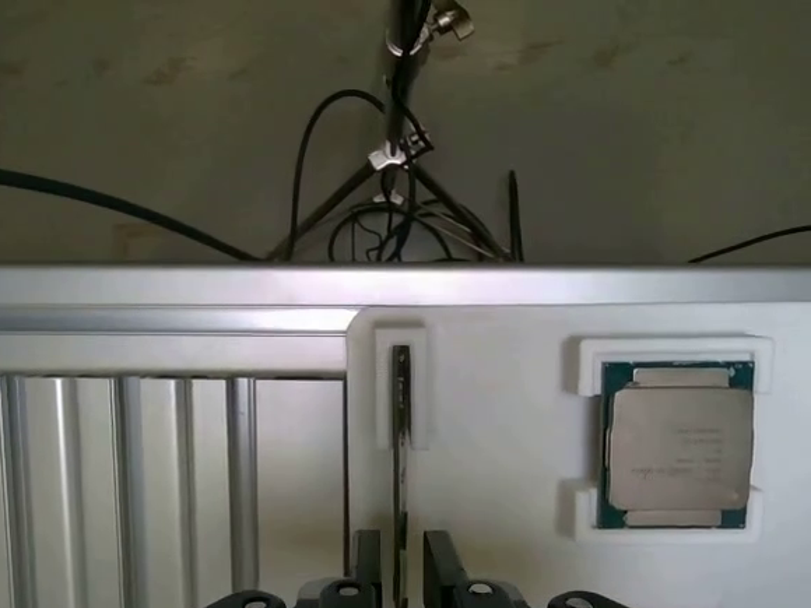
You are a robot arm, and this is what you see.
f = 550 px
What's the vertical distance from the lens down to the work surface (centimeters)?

It's 18.1 cm up.

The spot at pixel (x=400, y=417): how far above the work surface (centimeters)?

Its height is 2.6 cm.

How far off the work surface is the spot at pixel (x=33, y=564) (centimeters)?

It's 0.0 cm up.

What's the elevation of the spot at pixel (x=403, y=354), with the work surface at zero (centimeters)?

Its height is 2.7 cm.

